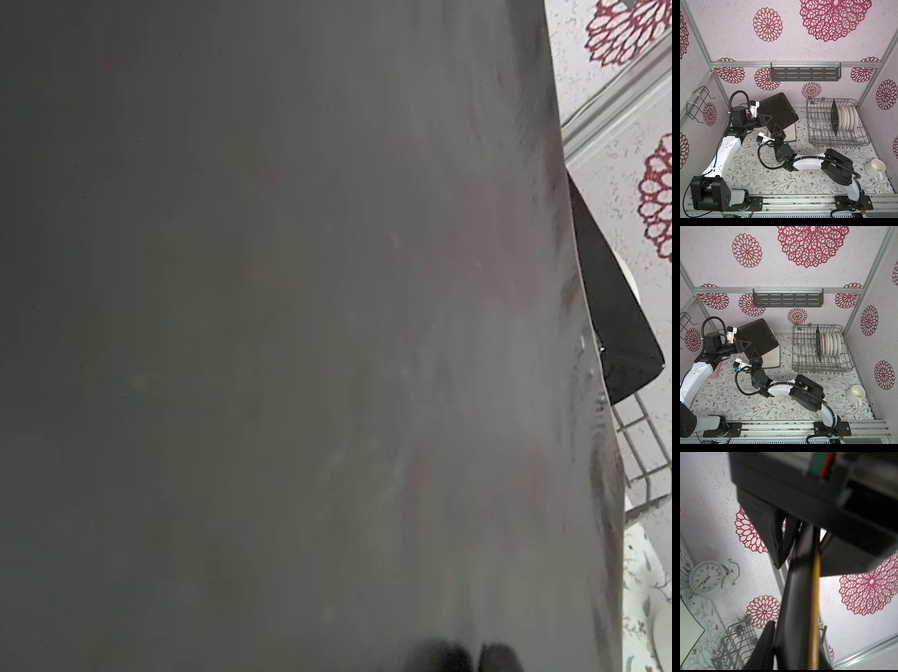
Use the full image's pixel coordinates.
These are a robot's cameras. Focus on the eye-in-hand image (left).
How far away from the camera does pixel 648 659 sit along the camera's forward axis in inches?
24.54

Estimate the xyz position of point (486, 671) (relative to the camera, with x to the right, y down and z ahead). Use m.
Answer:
(0.020, 0.040, 0.077)

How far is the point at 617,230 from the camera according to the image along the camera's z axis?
81.8 cm

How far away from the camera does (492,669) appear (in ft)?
0.25

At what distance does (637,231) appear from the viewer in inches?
31.48

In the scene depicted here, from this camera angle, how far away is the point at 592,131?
2.700 ft

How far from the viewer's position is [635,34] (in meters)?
0.71

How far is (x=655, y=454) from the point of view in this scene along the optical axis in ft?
2.61

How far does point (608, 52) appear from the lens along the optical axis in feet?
2.37

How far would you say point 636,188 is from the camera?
0.80 metres
